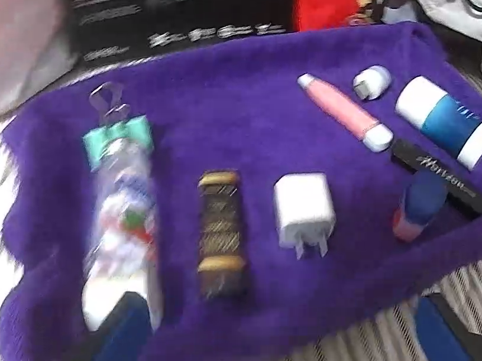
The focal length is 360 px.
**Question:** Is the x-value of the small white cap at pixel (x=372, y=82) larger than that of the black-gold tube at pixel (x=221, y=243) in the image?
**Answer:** Yes.

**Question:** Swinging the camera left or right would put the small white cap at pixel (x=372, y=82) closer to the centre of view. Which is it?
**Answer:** Right.

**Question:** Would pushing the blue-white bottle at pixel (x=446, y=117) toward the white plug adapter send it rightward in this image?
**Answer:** No.

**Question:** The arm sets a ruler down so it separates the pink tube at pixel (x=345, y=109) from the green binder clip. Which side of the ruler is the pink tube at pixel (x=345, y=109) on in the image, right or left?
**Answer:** Right.

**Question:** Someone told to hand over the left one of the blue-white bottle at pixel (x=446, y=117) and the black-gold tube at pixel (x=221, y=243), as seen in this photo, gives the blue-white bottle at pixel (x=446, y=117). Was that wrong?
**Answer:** Yes.

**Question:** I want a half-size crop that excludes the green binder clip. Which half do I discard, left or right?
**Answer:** Left.

